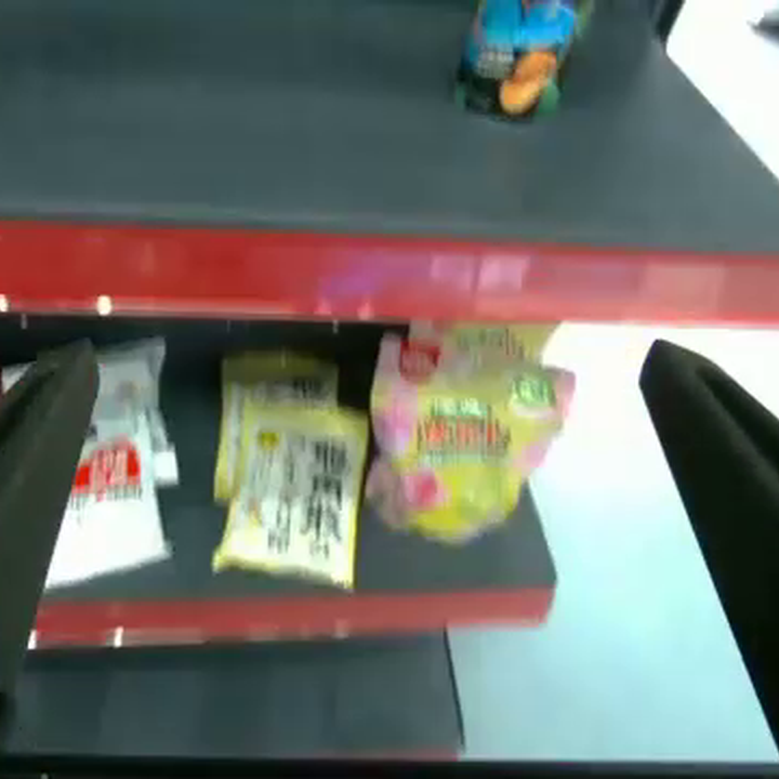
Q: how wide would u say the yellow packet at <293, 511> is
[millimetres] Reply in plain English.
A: Looks like 120 millimeters.
